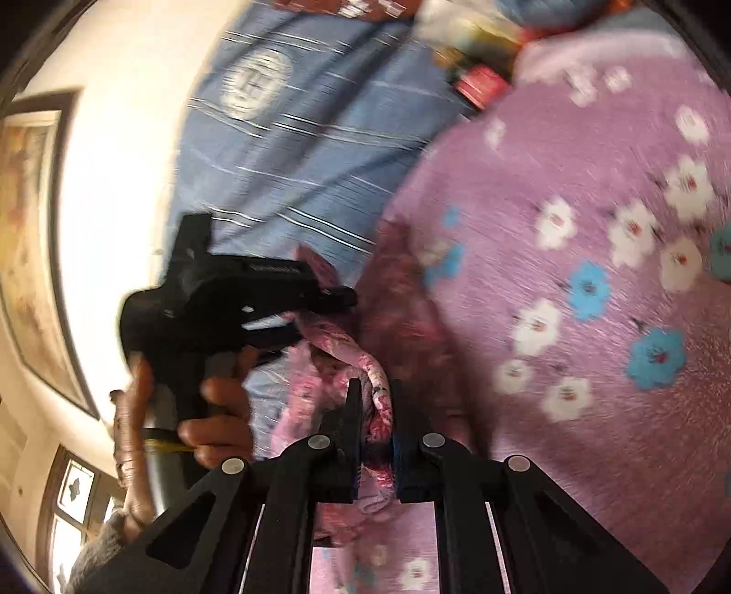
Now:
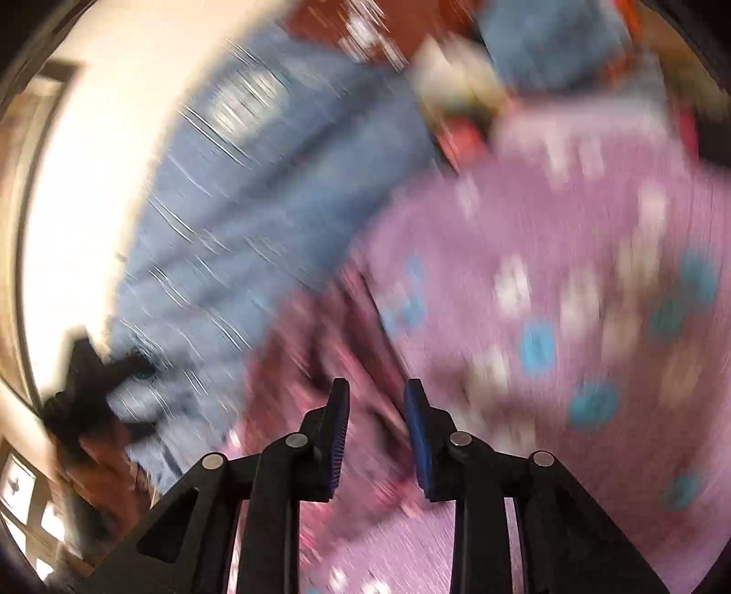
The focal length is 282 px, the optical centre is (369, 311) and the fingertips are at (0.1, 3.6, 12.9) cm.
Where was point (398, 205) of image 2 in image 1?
[427, 153]
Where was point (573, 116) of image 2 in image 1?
[589, 39]
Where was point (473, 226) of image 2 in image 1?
[505, 161]
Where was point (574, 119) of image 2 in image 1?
[591, 41]
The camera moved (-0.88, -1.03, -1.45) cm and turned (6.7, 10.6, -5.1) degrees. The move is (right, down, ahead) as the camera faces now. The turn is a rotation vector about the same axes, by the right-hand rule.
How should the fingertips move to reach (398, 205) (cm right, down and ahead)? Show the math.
Match in image 1: (427, 153)
Lens distortion: too large to triangulate
Estimated depth ≈ 31.0 cm
Right of the camera ≈ 3.3 cm
Down from the camera ≈ -12.3 cm
From the fingertips = (right, down, depth) - fingertips = (3.3, -12.3, 31.0) - (0.1, 3.6, 12.9) = (3.2, -15.9, 18.1) cm
Would closing now pinch that exact spot? no
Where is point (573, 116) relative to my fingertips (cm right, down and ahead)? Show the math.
Match in image 1: (589, 39)
Lens distortion: too large to triangulate
Estimated depth ≈ 13.0 cm
Right of the camera ≈ 15.3 cm
Down from the camera ≈ -14.7 cm
From the fingertips = (right, down, depth) - fingertips = (15.3, -14.7, 13.0) - (0.1, 3.6, 12.9) = (15.2, -18.3, 0.1) cm
Would closing now pinch that exact spot? no
